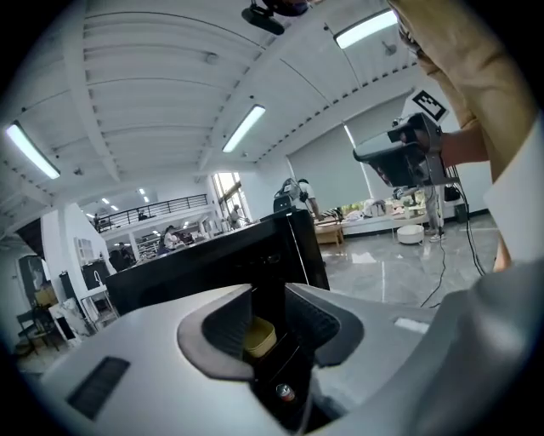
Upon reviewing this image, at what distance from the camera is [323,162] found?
2.97 m

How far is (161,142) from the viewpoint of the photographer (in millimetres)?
1655

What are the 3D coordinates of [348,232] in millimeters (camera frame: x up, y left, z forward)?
(-279, -1748, 2681)

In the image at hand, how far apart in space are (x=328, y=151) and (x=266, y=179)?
2.07 metres

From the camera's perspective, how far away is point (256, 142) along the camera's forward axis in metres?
2.96

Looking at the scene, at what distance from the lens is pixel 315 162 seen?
311.4 centimetres

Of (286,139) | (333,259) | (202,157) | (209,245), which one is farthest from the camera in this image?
(286,139)

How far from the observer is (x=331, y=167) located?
288.7 cm

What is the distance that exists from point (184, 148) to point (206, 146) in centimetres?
44.9

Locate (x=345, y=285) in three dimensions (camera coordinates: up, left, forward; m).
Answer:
(-0.780, -0.868, 1.311)

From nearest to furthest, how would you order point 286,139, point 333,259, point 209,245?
point 209,245, point 333,259, point 286,139

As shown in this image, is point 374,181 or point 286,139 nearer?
point 374,181

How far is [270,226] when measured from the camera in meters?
0.29

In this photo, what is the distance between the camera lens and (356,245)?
2191 mm

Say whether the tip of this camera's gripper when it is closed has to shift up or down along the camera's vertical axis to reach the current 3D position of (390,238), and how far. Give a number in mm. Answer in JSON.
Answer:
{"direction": "down", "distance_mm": 282}

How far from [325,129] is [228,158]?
2.63 metres

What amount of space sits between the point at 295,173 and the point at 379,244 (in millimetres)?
2773

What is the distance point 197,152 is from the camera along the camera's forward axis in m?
2.43

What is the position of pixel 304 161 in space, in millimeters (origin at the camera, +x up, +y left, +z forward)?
(1604, -893, 3303)

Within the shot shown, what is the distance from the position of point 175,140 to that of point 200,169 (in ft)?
3.34

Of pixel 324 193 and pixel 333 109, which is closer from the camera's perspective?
pixel 333 109

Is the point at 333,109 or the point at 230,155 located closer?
the point at 333,109

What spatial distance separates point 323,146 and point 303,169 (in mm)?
825

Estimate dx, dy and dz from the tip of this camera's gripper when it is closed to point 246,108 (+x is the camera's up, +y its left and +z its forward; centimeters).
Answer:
(192.0, 44.5, 163.7)

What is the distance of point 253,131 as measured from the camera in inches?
97.18

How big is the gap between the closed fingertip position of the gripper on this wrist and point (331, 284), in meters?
1.71

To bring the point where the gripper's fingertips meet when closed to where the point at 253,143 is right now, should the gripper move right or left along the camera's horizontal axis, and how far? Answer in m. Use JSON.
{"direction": "left", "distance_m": 0.473}
